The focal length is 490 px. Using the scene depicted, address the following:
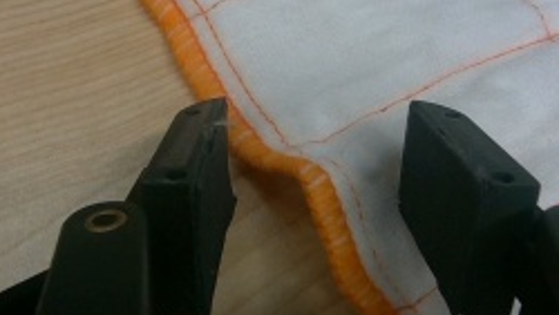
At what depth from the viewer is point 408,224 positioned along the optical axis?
0.309ft

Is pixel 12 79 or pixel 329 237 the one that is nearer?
pixel 329 237

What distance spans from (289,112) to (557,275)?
72 millimetres

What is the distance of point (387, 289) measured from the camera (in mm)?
92

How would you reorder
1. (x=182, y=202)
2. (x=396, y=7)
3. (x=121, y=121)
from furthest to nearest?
(x=396, y=7)
(x=121, y=121)
(x=182, y=202)

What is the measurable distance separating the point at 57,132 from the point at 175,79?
0.031 meters

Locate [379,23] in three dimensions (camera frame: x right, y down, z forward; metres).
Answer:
(0.028, -0.038, 0.135)

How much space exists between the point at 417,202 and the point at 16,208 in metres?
0.084

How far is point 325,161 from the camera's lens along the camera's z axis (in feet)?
0.339

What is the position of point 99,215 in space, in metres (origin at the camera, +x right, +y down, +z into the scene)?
(-0.026, 0.008, 0.069)

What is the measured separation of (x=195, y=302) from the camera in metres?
0.075

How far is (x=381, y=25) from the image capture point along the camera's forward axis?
13.4 centimetres

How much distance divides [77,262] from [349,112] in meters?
0.077

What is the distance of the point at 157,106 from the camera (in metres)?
0.118

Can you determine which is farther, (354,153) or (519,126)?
(519,126)

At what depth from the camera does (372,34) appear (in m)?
0.133

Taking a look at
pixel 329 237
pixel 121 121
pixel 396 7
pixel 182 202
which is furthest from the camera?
pixel 396 7

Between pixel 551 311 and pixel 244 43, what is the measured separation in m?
0.093

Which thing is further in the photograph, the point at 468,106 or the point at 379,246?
the point at 468,106

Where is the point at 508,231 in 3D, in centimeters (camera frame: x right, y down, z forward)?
(3.3, 1.1, 7.1)

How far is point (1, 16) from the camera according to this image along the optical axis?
12.6 centimetres

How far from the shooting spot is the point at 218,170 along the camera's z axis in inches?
3.31

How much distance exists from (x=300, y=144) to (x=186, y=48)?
0.039 meters
